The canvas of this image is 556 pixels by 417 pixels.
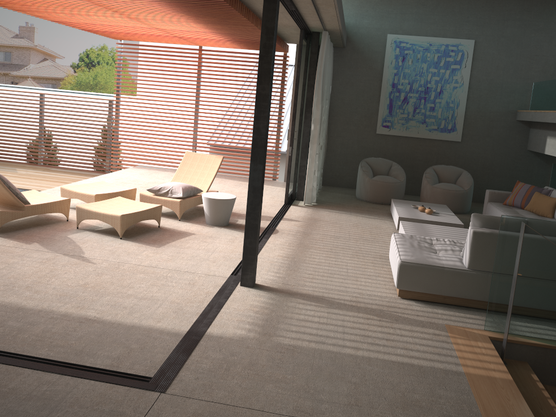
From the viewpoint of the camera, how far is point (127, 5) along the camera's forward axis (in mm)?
6239

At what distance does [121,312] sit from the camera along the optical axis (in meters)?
4.01

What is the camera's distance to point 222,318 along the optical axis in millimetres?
4003

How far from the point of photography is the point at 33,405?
109 inches

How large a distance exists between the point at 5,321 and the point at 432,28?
9.18 m

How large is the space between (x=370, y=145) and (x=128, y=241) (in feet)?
20.5

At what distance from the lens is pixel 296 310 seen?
168 inches

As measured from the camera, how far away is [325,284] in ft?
16.3

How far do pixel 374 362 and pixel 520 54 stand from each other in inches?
335

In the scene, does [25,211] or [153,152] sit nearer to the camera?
[25,211]

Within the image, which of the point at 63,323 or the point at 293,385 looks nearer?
the point at 293,385

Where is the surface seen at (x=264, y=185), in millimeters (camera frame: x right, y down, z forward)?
(-269, -483, 10329)

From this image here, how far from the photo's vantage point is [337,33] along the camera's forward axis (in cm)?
832

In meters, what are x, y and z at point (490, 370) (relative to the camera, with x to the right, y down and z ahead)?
(1.49, 1.12, 3.60)

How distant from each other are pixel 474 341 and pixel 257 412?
6.59ft

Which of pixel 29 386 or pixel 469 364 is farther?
pixel 469 364

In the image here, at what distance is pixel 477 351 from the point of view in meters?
3.86

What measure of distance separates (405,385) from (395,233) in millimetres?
2430

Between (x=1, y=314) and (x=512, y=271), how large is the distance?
3968 mm

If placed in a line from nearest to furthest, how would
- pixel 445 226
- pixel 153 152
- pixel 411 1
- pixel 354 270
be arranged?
pixel 354 270 → pixel 445 226 → pixel 411 1 → pixel 153 152

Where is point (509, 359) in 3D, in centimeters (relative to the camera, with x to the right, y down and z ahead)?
(187, 121, 415)

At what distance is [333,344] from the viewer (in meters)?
3.75

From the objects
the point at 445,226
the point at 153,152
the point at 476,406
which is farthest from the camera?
the point at 153,152
